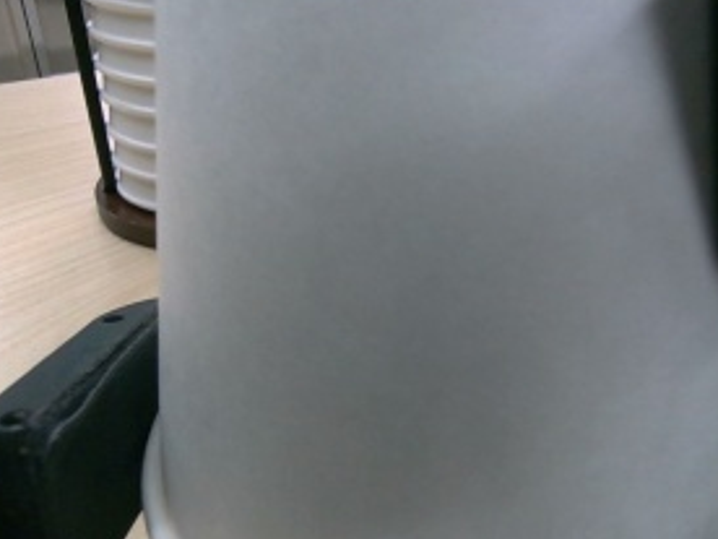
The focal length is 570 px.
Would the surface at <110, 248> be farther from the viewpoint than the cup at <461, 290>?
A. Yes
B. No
A.
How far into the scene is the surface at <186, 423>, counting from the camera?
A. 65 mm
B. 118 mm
A.
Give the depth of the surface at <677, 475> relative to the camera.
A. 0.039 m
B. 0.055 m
B.
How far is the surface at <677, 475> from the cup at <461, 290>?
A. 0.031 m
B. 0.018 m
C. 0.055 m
A.
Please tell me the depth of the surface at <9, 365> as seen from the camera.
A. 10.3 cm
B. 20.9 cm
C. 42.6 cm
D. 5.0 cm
B.
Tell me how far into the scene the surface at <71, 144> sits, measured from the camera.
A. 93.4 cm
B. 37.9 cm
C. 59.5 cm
B.
